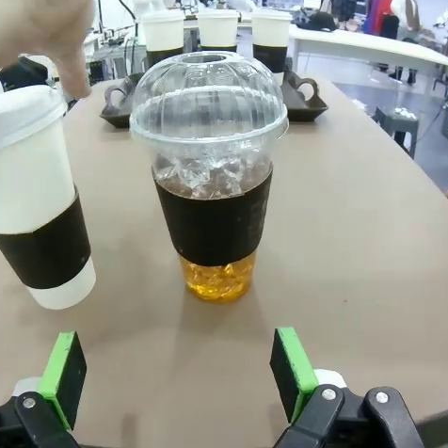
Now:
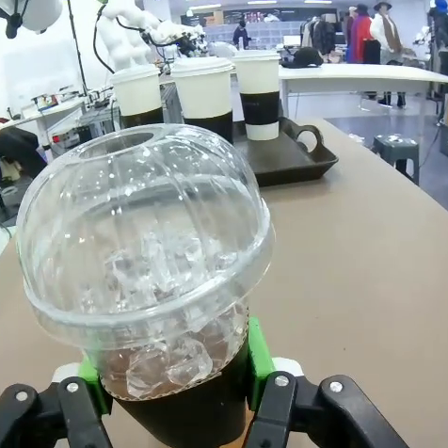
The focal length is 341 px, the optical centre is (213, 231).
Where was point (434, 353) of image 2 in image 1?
[380, 250]
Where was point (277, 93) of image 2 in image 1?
[285, 48]
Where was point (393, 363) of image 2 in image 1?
[346, 250]
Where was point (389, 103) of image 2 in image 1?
[399, 78]
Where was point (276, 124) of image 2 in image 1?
[281, 74]
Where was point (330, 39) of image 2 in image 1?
[351, 7]
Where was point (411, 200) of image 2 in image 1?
[386, 149]
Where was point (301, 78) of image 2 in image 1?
[312, 40]
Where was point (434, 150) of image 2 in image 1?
[435, 129]
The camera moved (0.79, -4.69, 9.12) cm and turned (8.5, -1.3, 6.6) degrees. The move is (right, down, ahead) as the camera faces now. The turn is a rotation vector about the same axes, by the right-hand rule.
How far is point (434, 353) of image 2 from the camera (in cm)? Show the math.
In image 1: (380, 250)
Lens distortion: too large to triangulate
Estimated depth ≈ 20.5 cm
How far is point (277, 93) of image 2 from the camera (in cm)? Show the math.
In image 1: (285, 48)
Lens distortion: too large to triangulate
Estimated depth ≈ 58.7 cm
